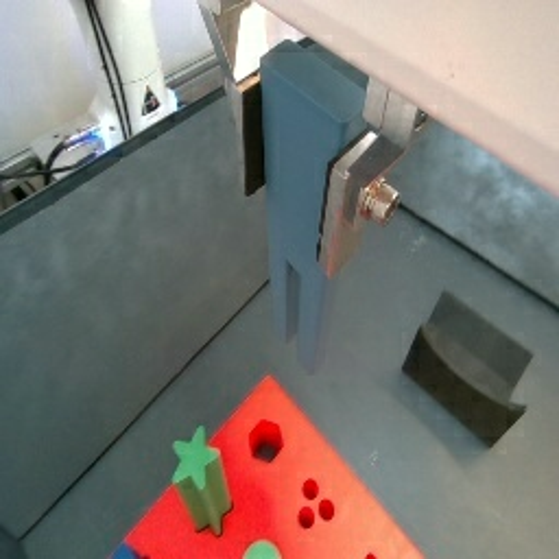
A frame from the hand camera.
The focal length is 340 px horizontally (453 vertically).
### Estimate how far from the lens the surface at column 175, row 374 is. Use centimeters. No need to be exact. Reply in plain English.
As far as I can tell, the surface at column 175, row 374 is 44 centimeters from the camera.

### Distance between the surface at column 488, row 394 and the surface at column 151, row 533 please
Use centimeters. No need to be exact. Reply in plain English.
The surface at column 488, row 394 and the surface at column 151, row 533 are 36 centimeters apart.

### How far is the surface at column 444, row 308 from me, looking through this camera? Use centimeters. No need to be exact. Reply in plain English.
From where the picture was taken, the surface at column 444, row 308 is about 48 centimeters away.

### Give me the depth of the surface at column 304, row 173. Use centimeters. No need to be exact. Reply in plain English.
From the lens, the surface at column 304, row 173 is about 14 centimeters away.

### what is distance of the surface at column 488, row 394 to the camera
Use centimeters. No need to be exact. Reply in plain English.
The surface at column 488, row 394 lies at roughly 37 centimeters from the camera.

### How far from the surface at column 46, row 247 is the surface at column 175, row 374? Use centimeters. No need to be exact. Reply in plain English.
Measured in 3D, the distance from the surface at column 175, row 374 to the surface at column 46, row 247 is 18 centimeters.

### depth from camera for the surface at column 46, row 247
Use centimeters. No need to be exact. Reply in plain English.
The range from the camera to the surface at column 46, row 247 is 37 centimeters.

